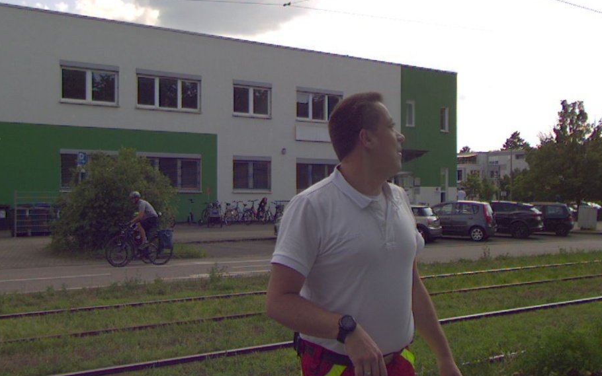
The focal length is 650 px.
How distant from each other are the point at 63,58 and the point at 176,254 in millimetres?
15811

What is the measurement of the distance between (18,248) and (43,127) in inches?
424

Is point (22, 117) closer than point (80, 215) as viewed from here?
No

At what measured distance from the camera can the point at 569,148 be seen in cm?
4703

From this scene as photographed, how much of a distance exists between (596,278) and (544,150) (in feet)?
117

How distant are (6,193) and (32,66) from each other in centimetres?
542

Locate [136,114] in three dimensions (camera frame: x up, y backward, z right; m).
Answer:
(3.35, -30.16, -7.83)

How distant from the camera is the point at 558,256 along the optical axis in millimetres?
15200

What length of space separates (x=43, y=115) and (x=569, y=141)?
3488 cm

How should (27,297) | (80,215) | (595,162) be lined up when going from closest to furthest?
(27,297) < (80,215) < (595,162)

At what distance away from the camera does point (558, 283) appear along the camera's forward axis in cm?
1087

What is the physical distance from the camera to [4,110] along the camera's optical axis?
26.4 meters

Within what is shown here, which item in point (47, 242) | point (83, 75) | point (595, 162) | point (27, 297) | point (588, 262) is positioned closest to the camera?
point (27, 297)

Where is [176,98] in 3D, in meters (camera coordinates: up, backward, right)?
(4.28, -31.70, -6.18)

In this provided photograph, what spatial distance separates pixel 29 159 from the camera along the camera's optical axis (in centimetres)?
2712

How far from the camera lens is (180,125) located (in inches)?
1246

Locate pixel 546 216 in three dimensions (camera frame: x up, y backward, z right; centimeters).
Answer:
(-125, -3102, 1103)

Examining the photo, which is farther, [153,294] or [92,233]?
[92,233]

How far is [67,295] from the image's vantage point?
8568 millimetres

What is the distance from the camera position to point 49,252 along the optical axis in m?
17.2

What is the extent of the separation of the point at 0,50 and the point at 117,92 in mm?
5377

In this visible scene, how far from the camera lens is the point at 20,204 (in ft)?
75.4

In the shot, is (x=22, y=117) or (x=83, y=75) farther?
(x=83, y=75)
